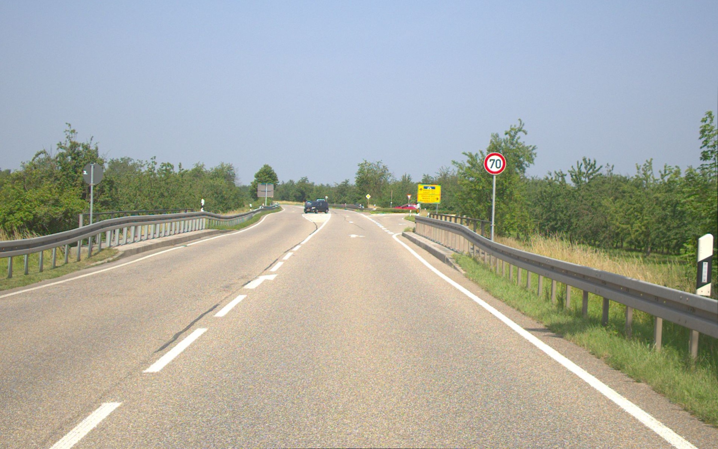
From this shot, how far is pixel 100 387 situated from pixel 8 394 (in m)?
0.77

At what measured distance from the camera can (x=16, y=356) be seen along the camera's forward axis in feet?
40.8

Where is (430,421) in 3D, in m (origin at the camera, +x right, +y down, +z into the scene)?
(0.52, 1.41, 9.05)

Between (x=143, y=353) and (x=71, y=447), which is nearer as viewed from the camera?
(x=71, y=447)

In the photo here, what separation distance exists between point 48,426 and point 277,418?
159 cm

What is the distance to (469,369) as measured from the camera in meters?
12.1

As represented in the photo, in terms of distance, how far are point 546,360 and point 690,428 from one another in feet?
12.2

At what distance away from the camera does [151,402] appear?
9.79m

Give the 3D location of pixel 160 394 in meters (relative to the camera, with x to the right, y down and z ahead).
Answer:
(-1.57, 1.38, 10.21)

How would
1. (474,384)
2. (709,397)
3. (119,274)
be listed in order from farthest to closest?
1. (119,274)
2. (474,384)
3. (709,397)

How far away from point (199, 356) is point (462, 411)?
13.2 ft

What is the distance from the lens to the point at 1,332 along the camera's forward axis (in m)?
14.7

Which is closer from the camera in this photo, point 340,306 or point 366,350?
point 366,350

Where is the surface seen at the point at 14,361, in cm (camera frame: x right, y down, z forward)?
(-322, 132, 1205)

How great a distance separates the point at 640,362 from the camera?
11931mm

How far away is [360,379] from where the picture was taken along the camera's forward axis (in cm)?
1119

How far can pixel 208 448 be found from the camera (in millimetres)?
8055

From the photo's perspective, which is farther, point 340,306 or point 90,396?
point 340,306

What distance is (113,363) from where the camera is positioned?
12031 mm

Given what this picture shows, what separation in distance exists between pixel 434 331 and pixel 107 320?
4.24 meters

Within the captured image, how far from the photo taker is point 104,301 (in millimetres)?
19786

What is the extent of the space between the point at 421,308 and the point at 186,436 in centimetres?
1085

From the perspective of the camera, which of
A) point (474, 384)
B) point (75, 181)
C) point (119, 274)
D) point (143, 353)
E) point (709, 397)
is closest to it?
point (709, 397)
